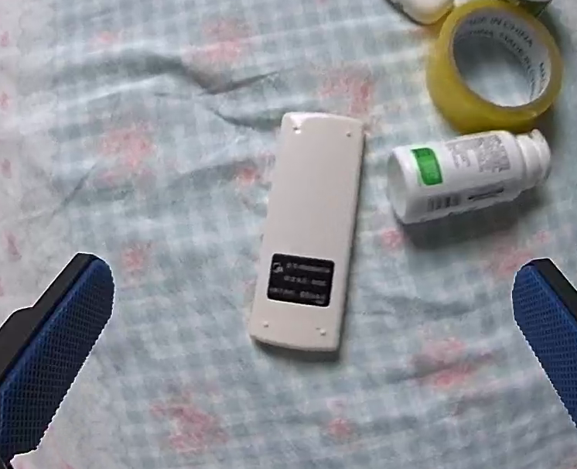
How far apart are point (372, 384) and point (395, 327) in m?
0.041

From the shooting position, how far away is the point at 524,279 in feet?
0.354

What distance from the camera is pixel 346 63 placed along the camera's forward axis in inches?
12.91

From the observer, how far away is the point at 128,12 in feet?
1.115

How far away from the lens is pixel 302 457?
301 mm

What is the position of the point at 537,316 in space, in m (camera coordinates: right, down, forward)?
(0.058, 0.022, 0.101)

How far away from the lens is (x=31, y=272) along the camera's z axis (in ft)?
1.061

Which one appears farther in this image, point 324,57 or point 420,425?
point 324,57

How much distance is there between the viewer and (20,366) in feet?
0.259

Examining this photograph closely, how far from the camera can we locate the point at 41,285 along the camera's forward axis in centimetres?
32.2

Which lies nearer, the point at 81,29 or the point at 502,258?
the point at 502,258

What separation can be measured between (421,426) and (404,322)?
0.075 metres

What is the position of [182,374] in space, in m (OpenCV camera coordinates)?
(-0.072, 0.098, 0.313)

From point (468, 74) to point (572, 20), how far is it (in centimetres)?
12.0

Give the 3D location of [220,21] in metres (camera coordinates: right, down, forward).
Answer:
(-0.053, -0.160, 0.335)

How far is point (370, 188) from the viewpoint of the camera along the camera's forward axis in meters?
0.319

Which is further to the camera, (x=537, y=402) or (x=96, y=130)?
(x=96, y=130)

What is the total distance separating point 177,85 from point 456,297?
248 mm

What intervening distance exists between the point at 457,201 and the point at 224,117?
0.556 feet

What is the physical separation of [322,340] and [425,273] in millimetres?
81

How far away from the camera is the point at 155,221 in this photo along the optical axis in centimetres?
32.4
